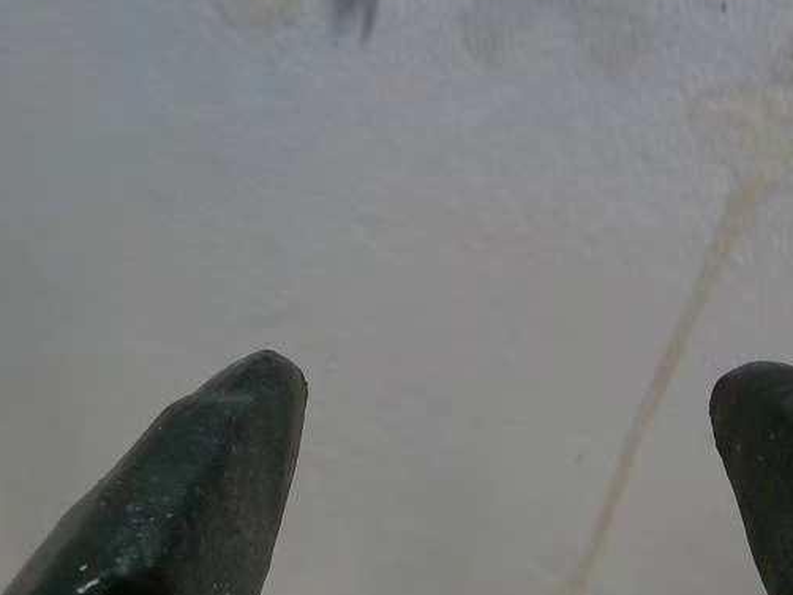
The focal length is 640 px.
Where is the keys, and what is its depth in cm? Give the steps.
Pixel: (357, 2)
Edges: (330, 7), (377, 11)
Apparent span = sqrt((377 - 330)**2 + (11 - 7)**2) = 47 px
Actual span ~ 2.1 cm
Distance = focal length * actual span / apparent span = 640 * 2.1 / 47 = 28.6 cm
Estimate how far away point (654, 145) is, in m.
0.276
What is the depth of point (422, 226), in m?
0.323
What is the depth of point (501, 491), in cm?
40.4
